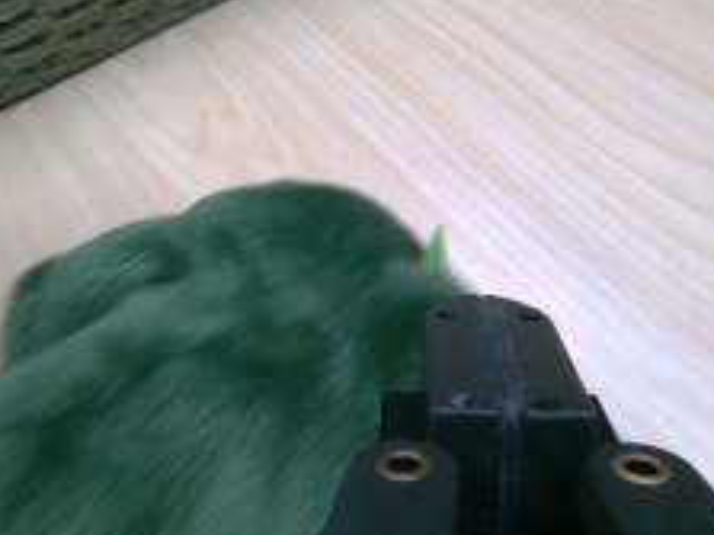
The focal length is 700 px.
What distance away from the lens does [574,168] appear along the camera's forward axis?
25.1cm

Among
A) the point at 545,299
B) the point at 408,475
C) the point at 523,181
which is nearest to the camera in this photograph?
the point at 408,475

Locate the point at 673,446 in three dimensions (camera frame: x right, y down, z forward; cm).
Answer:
(8.7, 4.9, 18.3)

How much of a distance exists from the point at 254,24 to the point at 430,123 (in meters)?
0.119

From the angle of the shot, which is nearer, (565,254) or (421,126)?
(565,254)

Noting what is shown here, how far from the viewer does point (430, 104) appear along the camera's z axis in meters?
0.287

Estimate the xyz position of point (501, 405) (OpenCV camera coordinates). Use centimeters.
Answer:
(1.6, 1.5, 7.4)

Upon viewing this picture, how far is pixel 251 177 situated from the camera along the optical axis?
0.281m

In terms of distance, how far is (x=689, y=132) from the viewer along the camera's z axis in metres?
0.251

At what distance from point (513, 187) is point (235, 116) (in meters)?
0.127

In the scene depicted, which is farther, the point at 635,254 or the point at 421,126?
the point at 421,126

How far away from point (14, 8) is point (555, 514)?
329 millimetres

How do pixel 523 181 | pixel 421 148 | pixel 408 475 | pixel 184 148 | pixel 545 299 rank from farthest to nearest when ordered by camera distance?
pixel 184 148 → pixel 421 148 → pixel 523 181 → pixel 545 299 → pixel 408 475

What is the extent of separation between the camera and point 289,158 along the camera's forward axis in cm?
28.4

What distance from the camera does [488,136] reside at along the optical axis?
0.884 feet

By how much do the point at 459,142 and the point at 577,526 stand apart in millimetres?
215

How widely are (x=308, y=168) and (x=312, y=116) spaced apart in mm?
30

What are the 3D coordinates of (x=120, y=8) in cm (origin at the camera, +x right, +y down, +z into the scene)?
(-11.0, -12.1, 34.1)

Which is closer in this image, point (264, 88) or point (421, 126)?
point (421, 126)

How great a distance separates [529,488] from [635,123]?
0.720ft

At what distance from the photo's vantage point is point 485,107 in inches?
11.02

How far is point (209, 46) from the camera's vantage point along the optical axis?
343 mm

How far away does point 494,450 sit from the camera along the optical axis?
0.072 m
